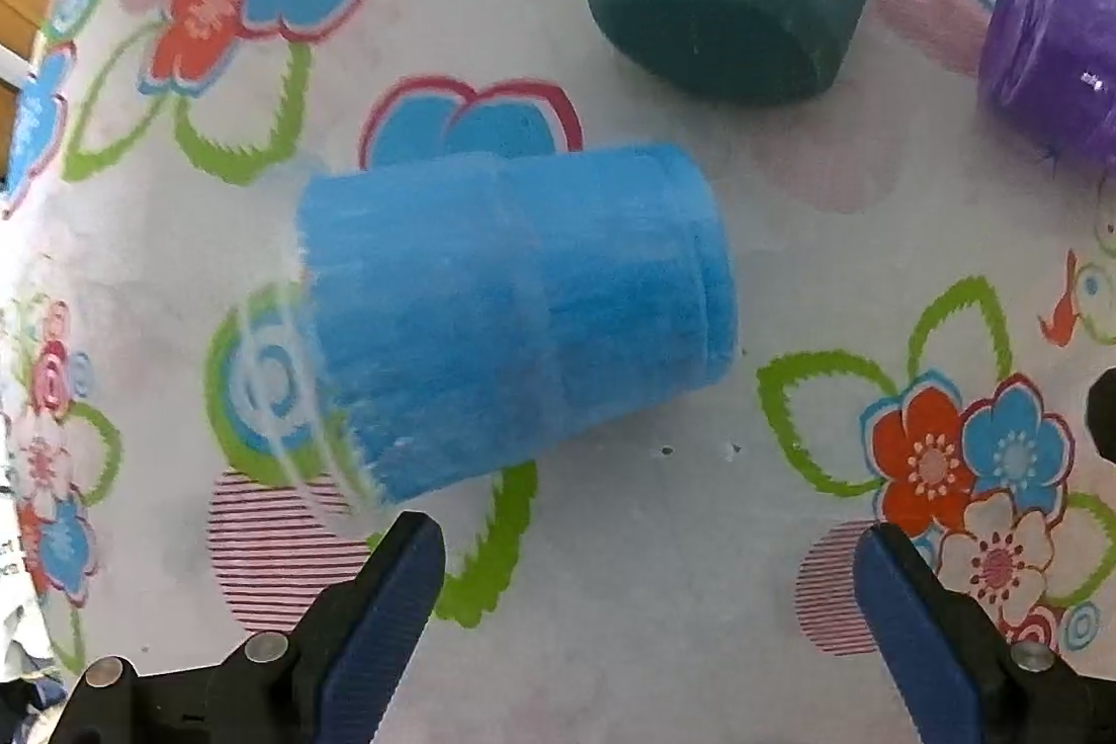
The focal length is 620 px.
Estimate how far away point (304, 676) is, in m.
0.066
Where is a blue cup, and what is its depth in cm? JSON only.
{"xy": [495, 309], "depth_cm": 9.4}
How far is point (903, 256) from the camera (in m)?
0.158
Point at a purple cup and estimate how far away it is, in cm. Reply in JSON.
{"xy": [1107, 71], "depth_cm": 11.5}
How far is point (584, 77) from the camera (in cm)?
16.3
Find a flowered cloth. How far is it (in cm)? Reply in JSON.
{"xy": [647, 743], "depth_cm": 14.4}
